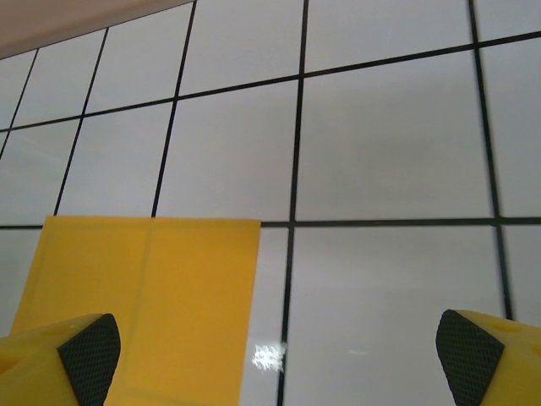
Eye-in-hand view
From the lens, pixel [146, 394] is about 7.5 inches away.
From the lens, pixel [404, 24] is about 8.0 inches away.
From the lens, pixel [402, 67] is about 7.6 inches away.
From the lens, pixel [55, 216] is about 10.4 inches away.
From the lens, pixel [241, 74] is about 9.4 inches away.
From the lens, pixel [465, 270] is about 6.0 inches away.
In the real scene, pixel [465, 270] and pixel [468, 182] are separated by 1.7 inches, point to point.
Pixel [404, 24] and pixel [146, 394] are 10.5 inches apart.
